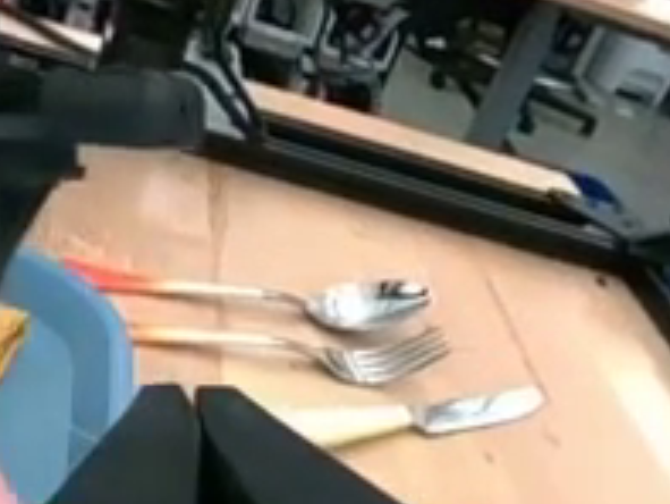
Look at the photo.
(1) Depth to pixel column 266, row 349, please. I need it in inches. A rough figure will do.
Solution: 21 inches
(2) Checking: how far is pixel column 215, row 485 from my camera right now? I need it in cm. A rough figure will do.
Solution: 8 centimeters
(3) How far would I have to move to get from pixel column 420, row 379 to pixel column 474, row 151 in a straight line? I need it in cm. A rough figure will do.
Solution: 34 centimeters
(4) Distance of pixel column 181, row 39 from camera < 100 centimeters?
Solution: yes
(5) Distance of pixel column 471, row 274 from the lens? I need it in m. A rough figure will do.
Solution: 0.72 meters
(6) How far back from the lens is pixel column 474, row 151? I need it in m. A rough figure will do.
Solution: 0.88 meters
